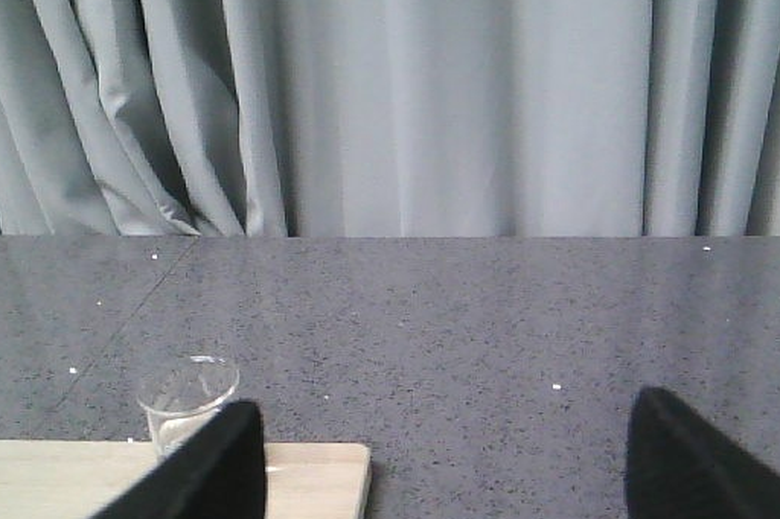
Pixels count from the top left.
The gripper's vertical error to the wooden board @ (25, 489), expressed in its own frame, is 8 inches down.
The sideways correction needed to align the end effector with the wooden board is 9 inches to the left.
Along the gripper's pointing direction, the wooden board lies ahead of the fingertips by 9 inches.
